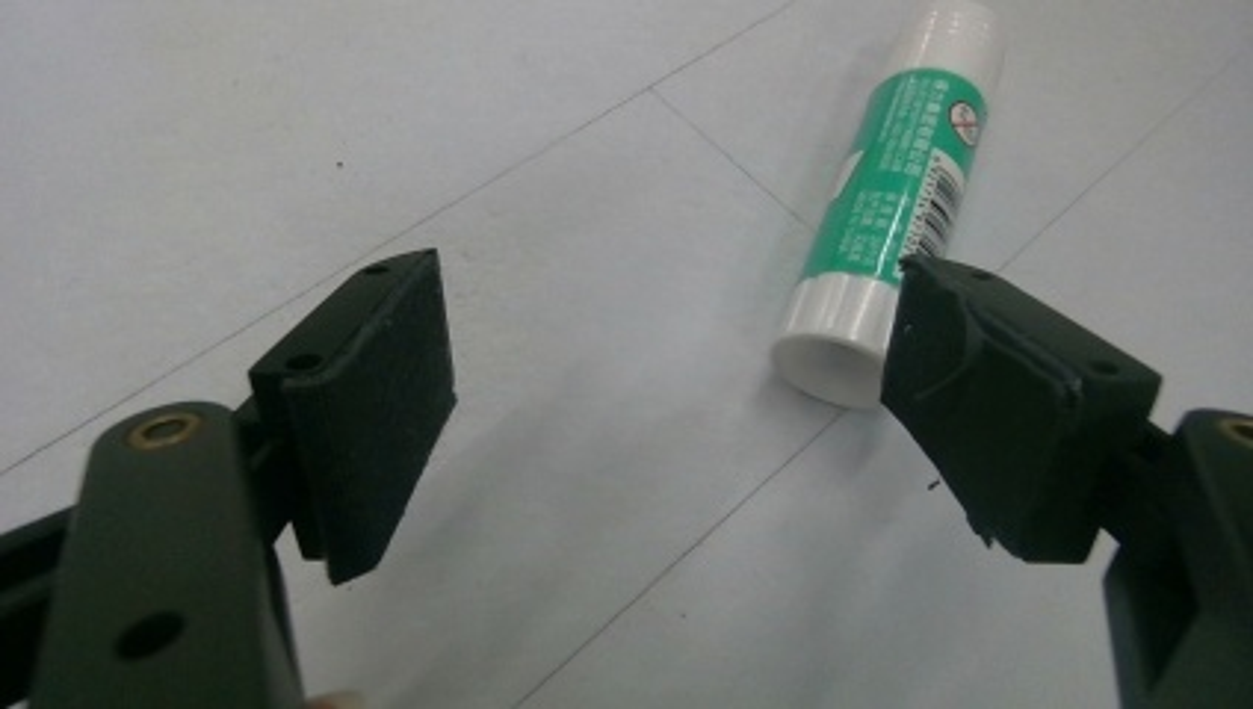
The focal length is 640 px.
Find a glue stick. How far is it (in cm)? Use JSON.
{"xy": [890, 220], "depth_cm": 11.6}
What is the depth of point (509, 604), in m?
0.110
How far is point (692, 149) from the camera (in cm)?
15.6
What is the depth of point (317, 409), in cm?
6.8
